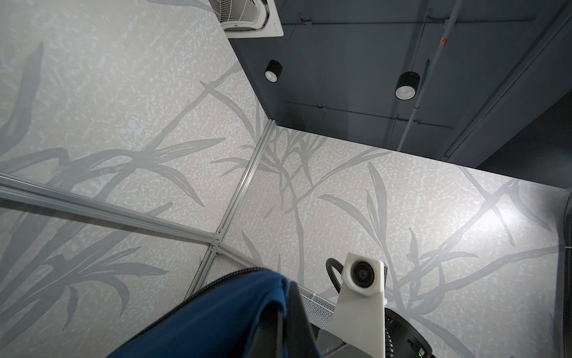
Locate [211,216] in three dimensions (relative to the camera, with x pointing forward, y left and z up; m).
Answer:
(0.784, 0.288, -0.139)

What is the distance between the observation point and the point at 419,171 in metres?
0.730

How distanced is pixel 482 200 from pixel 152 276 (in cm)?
107.1

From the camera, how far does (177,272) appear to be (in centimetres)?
70.3

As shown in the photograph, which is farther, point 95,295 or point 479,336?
point 479,336

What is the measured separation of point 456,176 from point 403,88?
1.345 meters

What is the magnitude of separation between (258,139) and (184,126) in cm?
38.7

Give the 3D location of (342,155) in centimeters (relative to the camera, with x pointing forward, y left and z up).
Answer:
(83.6, -23.8, 9.0)

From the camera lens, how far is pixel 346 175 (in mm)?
799

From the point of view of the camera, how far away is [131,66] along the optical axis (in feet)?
1.424

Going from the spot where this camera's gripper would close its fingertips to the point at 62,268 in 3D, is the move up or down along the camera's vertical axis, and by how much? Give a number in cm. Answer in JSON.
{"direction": "down", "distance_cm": 12.4}

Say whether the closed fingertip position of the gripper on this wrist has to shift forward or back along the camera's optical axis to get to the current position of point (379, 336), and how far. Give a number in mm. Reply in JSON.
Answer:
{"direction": "forward", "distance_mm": 80}

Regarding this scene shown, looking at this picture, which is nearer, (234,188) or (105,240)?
(105,240)

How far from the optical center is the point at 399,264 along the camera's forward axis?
2.127 ft

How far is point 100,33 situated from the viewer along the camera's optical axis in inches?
14.87

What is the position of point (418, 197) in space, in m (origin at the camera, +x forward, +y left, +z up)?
(0.703, -0.469, -0.061)

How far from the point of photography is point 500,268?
0.579m

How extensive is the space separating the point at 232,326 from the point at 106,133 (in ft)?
1.703

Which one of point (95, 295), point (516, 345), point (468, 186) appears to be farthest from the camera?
point (468, 186)

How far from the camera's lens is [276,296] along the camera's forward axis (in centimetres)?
8.0

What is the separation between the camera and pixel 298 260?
2.415ft

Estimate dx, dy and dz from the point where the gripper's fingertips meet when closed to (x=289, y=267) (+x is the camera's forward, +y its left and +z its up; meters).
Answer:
(0.644, -0.016, -0.256)

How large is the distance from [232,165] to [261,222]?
0.820 ft

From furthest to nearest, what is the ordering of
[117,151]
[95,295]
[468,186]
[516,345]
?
[468,186] > [516,345] > [95,295] > [117,151]

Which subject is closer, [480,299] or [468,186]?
[480,299]

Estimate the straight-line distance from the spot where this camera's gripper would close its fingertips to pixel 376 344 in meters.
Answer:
0.140

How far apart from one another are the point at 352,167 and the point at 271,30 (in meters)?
1.778
